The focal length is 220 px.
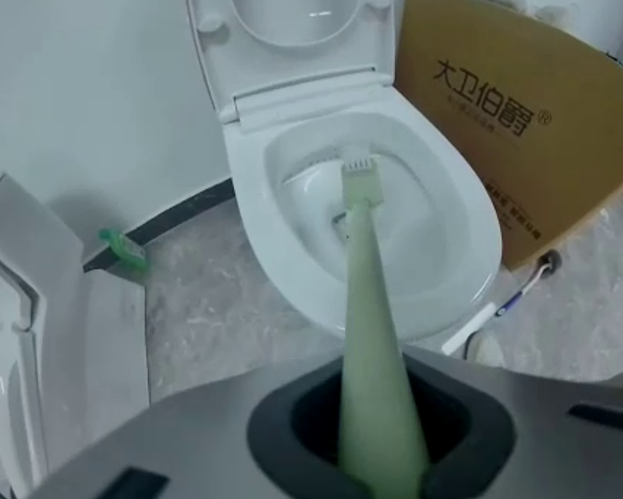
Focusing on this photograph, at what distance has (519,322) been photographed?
451 mm

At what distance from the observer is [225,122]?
0.39 metres

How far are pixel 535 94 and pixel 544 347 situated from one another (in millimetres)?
700

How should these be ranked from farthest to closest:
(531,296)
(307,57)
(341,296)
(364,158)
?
(531,296), (307,57), (364,158), (341,296)

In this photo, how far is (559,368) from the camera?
355mm

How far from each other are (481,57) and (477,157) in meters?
0.27

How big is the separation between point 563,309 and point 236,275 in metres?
1.10

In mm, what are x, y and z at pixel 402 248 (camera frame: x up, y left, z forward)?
(2, -163, 374)

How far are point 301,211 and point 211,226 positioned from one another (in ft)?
1.70

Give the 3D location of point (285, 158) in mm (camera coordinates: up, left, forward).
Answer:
(168, 52, 402)

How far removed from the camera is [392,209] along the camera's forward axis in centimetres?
41.4

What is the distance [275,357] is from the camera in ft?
1.93

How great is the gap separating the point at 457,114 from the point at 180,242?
1.03 m

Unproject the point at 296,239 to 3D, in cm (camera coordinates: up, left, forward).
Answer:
(1.1, 1.7, 25.0)

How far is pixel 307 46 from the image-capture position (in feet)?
1.04

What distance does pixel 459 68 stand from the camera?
1.250 ft

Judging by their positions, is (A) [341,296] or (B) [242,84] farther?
(B) [242,84]

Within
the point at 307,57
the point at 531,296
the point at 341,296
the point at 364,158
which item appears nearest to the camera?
the point at 341,296

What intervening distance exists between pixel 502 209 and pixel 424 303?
51.2 cm

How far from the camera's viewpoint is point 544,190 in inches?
12.32

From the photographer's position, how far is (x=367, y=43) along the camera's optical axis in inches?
12.90

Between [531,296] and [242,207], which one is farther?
[531,296]

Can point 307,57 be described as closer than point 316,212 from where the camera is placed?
Yes
